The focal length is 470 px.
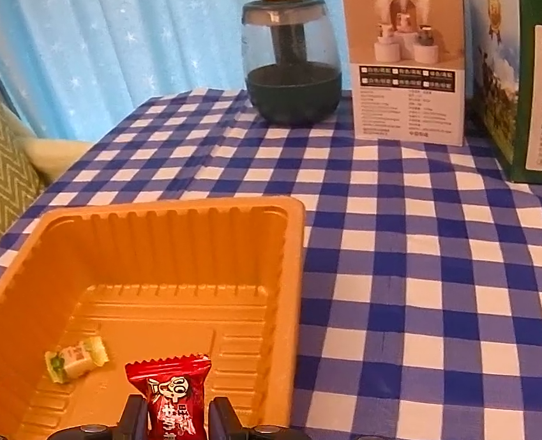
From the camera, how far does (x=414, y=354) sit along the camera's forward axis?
0.997 ft

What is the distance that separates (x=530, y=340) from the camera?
0.302 meters

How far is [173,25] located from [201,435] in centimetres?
98.5

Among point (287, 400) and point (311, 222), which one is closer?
point (287, 400)

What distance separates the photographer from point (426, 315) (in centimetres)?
33.1

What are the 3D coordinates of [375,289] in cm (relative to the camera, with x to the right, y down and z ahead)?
(8.0, 5.1, 35.8)

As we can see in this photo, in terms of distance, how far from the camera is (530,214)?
1.354ft

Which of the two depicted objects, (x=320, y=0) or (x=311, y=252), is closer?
(x=311, y=252)

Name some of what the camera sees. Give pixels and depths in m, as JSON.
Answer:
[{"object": "red candy", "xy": [173, 408], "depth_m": 0.134}]

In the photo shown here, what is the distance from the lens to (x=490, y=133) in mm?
523

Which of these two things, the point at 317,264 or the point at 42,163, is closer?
the point at 317,264

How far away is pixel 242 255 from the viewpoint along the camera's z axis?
36.4cm

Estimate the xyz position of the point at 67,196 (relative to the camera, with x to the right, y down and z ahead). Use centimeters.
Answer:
(-23.7, -3.2, 52.8)

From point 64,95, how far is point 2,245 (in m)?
0.906

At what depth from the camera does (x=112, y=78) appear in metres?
1.139

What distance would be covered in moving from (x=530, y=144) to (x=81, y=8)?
1038 mm

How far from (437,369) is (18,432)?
11.30 inches

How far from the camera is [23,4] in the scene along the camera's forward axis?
3.492 ft
